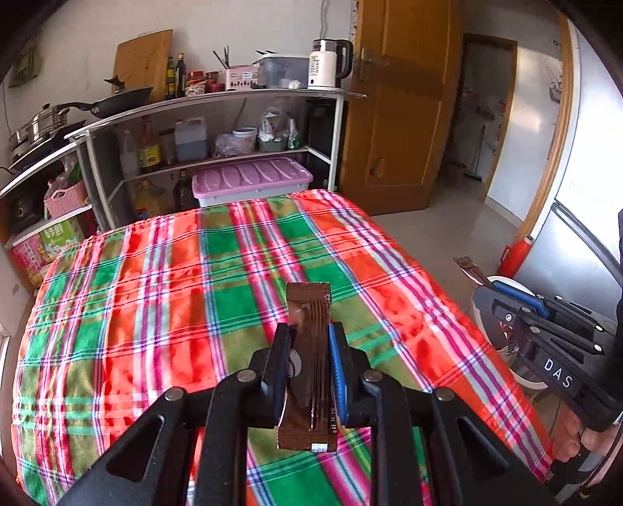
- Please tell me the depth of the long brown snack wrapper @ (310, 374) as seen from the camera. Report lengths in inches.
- The camera is 3.8in from the long brown snack wrapper @ (310, 374).
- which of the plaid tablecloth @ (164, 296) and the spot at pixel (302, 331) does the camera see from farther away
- The plaid tablecloth @ (164, 296) is further away.
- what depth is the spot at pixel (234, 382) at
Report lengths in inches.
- The camera is 2.8in from the spot at pixel (234, 382).
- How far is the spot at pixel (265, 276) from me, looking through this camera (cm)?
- Close to 27.3cm.
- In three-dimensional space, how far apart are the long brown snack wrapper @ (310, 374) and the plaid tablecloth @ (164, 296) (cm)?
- Around 21.2cm, point to point.
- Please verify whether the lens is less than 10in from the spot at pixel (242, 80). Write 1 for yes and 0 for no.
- 0
